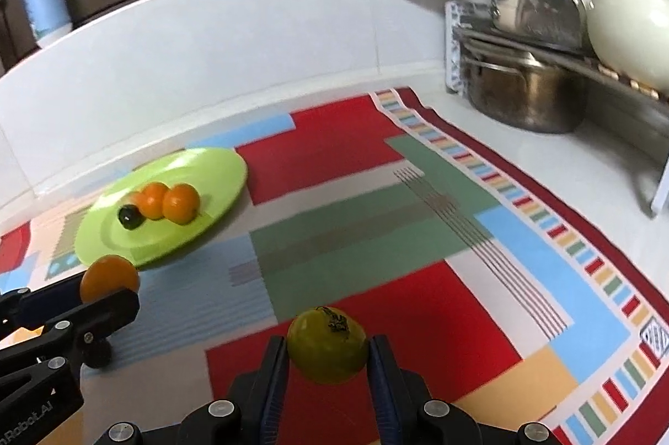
> In a mirrored, selfie-style preview of this shot, which way from the green fruit at column 327, row 345 is the orange at column 112, row 273: left or right?
Right
> If the camera image is displayed rotated a half-turn, which side, left or right, would the green fruit at column 327, row 345 be on relative to the orange at column 112, row 273?
Left
> With y measured downward from the top of the image, whose center has the lower y number, the orange at column 112, row 273 or the green fruit at column 327, row 345?
The orange
